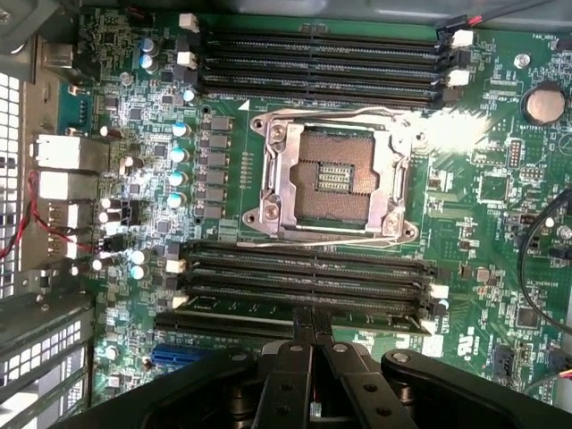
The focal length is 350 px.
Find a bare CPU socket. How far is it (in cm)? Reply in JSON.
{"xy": [325, 179], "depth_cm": 20.6}
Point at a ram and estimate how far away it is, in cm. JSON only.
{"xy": [374, 319], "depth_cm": 19.9}
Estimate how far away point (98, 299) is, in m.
0.22
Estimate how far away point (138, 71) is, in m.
0.21
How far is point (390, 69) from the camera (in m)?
0.20
